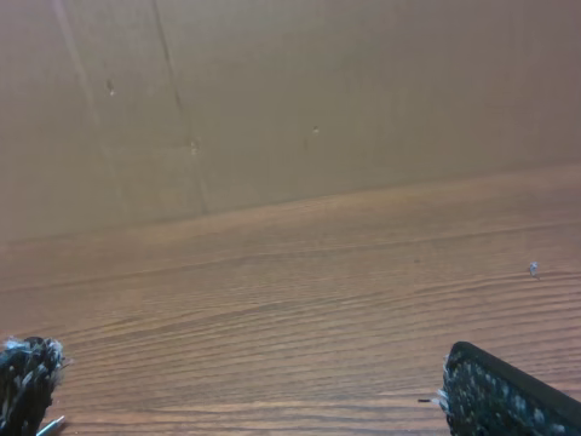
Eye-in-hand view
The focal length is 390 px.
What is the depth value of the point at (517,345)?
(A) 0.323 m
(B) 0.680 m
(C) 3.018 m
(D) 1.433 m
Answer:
A
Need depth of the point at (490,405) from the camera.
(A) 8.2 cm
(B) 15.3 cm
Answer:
A
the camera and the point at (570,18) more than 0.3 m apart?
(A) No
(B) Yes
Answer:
B
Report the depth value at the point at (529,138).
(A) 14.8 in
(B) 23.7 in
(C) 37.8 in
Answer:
B
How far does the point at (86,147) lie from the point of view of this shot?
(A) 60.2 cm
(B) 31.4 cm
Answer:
A
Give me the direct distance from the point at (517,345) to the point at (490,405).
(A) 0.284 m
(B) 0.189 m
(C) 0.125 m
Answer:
A
